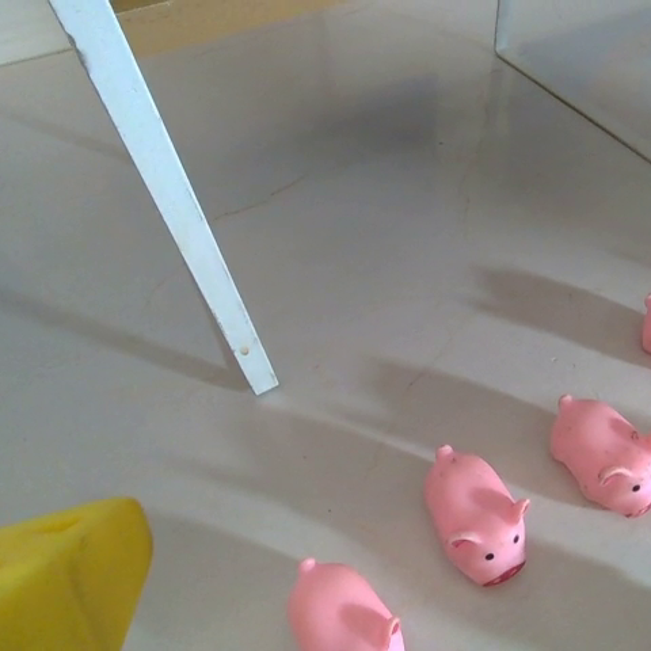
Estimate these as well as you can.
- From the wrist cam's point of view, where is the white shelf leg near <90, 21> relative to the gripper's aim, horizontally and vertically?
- left 2.9 in; up 3.2 in
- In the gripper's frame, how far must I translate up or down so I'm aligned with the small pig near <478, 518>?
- down 2.6 in
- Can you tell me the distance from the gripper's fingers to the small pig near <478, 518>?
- around 3.9 in
